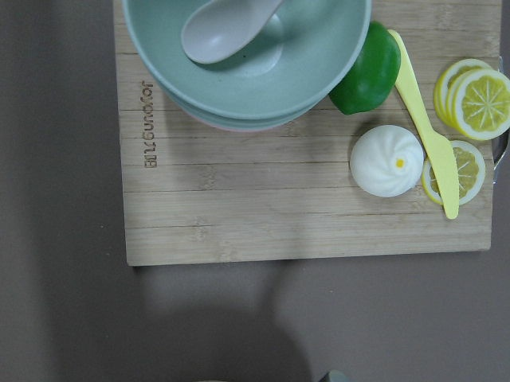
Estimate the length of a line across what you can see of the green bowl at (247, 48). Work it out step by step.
Real size ≈ 11.1 cm
Edges: (146, 65), (351, 65)
Size in the image = 351 - 146 = 205 px
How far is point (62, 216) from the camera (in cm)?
32.2
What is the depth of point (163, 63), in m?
0.216
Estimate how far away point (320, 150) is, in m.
0.320
